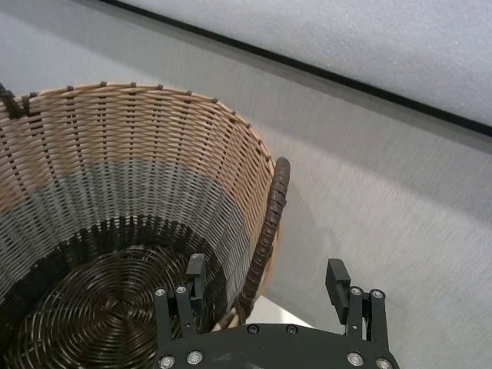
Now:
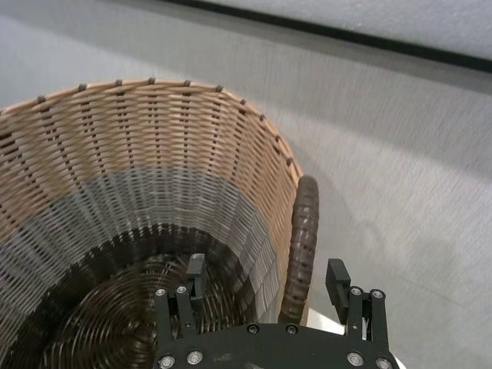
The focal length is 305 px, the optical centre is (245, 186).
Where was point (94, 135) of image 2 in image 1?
[104, 125]
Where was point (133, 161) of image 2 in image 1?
[132, 153]
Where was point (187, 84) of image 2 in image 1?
[189, 94]
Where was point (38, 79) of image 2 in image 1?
[34, 78]
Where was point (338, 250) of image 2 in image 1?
[302, 253]
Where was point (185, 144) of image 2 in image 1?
[180, 144]
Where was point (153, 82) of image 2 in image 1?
[161, 88]
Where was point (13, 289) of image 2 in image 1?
[9, 253]
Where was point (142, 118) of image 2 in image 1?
[147, 116]
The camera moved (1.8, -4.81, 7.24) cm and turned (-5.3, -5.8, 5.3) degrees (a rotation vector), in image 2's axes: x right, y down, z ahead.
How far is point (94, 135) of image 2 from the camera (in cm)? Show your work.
In image 1: (104, 125)
Lens distortion: small
Without the rotation = (104, 125) rotated by (5.3, 5.8, -5.3) degrees = (131, 110)
Shift in x = 131 - 94 = 37 px
Pixels from centre = 131 - 245 = -114 px
Depth = (focal length × move right - pixels from centre × move ahead) / shift = (305 × 1.8 - (-114) × 7.24) / 37 = (549 - (-825.36)) / 37 = 1374.36 / 37 = 37.1 cm
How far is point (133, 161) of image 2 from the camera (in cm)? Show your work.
In image 1: (132, 153)
Lens distortion: small
Without the rotation = (132, 153) rotated by (5.3, 5.8, -5.3) degrees = (161, 135)
Shift in x = 161 - 133 = 28 px
Pixels from centre = 161 - 245 = -84 px
Depth = (focal length × move right - pixels from centre × move ahead) / shift = (305 × 1.8 - (-84) × 7.24) / 28 = (549 - (-608.16)) / 28 = 1157.16 / 28 = 41.3 cm
